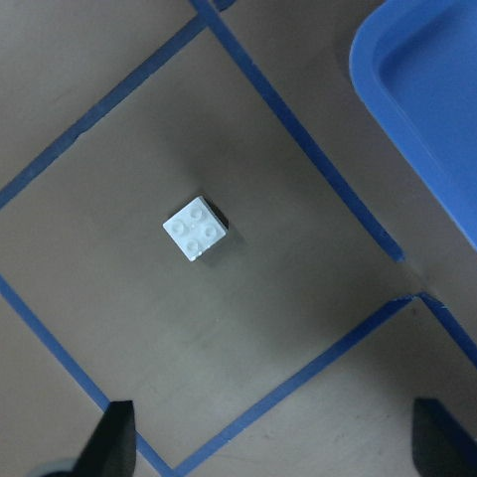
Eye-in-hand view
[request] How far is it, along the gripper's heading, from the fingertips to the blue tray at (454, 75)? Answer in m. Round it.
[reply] 0.13m.
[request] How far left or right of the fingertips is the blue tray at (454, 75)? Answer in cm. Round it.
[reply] 12cm to the right.
